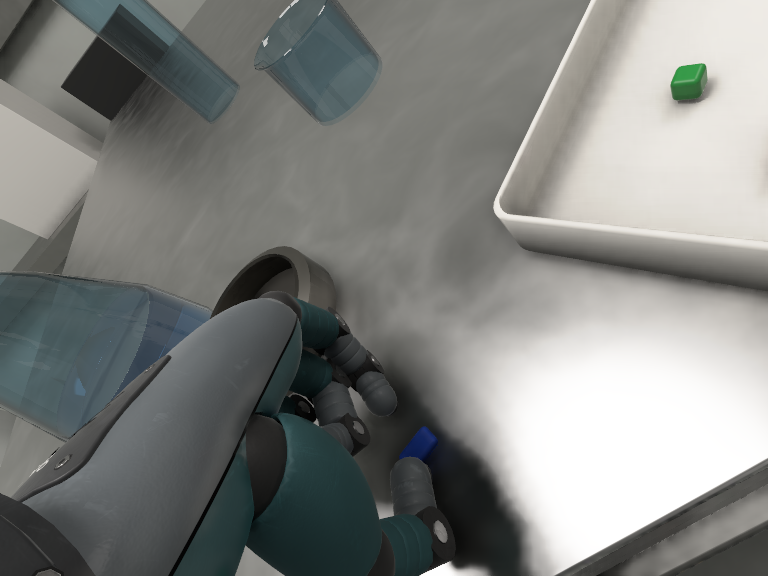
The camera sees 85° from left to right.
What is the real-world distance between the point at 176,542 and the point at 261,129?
0.449 metres

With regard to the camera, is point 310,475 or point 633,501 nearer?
point 310,475

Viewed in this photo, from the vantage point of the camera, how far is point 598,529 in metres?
0.129

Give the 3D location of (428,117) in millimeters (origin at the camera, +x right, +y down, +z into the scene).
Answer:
(29, -112, 275)

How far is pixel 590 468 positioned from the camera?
13.7 centimetres

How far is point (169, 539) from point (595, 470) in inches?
4.92

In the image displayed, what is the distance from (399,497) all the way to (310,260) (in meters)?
0.152

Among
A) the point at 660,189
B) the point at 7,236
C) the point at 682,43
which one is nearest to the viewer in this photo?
the point at 660,189

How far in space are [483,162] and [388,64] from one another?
168 millimetres

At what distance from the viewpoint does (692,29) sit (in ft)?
0.592

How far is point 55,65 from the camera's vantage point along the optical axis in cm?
133.2

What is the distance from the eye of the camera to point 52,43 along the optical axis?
129.6 cm

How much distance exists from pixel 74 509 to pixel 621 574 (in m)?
0.182

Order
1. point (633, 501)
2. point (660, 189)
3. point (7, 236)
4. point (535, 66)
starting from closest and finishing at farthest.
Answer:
point (633, 501)
point (660, 189)
point (535, 66)
point (7, 236)

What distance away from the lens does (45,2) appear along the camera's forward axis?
1231 millimetres

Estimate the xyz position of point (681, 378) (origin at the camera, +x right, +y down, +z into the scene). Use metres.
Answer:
(0.094, 0.028, 0.132)

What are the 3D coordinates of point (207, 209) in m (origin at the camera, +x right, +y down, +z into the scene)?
(-0.187, -0.083, 0.445)

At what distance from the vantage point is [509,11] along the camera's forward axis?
0.890 ft

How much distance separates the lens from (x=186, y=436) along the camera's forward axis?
79 millimetres

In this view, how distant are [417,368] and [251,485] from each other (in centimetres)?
11.6

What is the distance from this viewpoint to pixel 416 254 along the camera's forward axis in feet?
0.745

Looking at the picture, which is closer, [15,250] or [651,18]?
[651,18]
